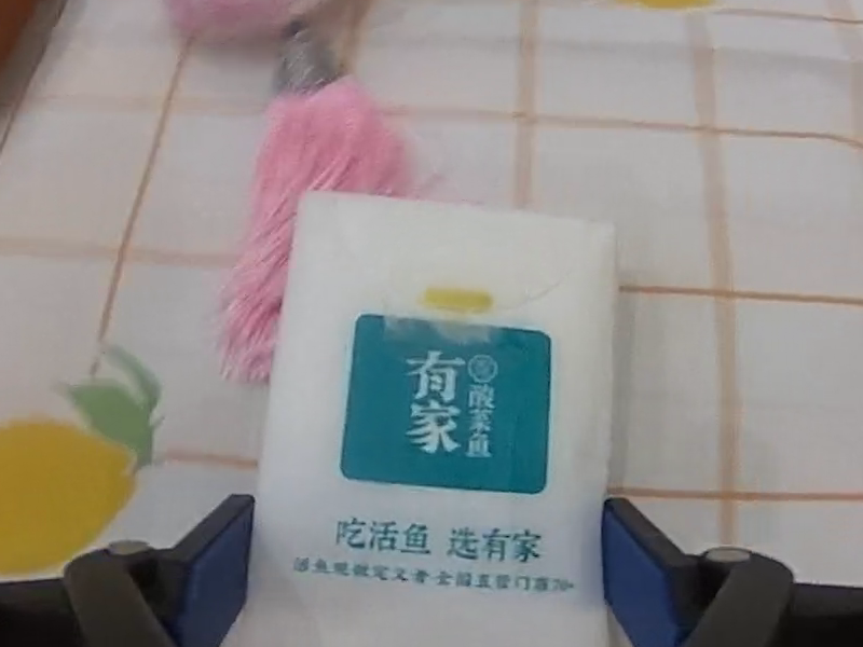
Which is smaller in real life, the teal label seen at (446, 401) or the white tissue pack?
The teal label.
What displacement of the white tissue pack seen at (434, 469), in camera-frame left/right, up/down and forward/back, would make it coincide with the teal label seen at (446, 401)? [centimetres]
Right by 0.2 centimetres, up by 1.1 centimetres and forward by 0.3 centimetres.
